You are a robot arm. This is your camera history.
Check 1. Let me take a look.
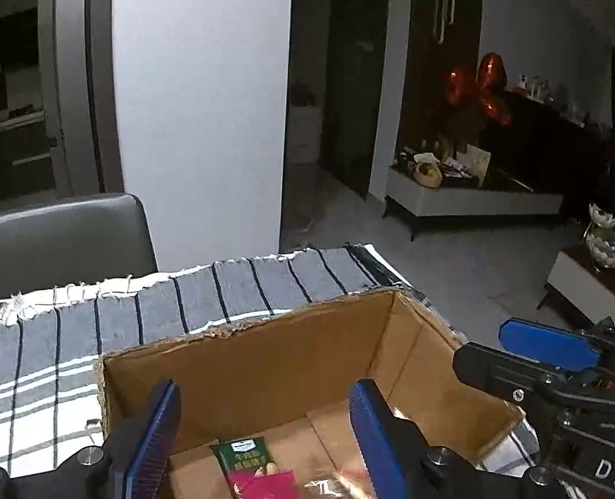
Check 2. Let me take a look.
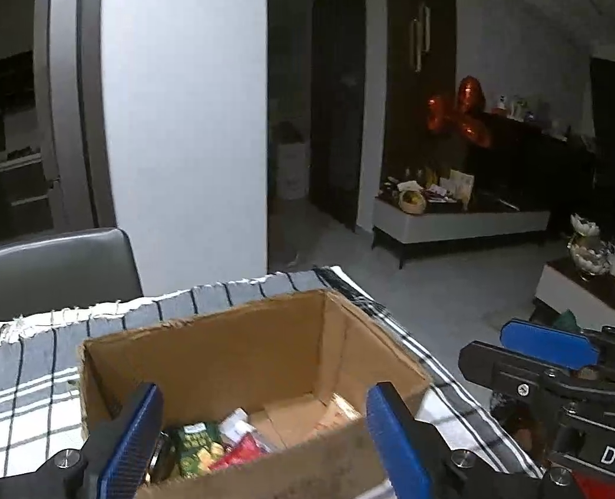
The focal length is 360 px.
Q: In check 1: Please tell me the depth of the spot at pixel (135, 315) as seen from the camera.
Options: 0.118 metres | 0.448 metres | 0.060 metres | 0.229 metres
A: 0.448 metres
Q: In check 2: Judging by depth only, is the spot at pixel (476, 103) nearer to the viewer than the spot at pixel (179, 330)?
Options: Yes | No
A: No
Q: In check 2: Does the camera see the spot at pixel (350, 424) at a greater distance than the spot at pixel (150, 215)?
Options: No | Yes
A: No
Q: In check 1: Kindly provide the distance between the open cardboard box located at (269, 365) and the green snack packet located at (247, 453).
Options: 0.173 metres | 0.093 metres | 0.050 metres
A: 0.093 metres
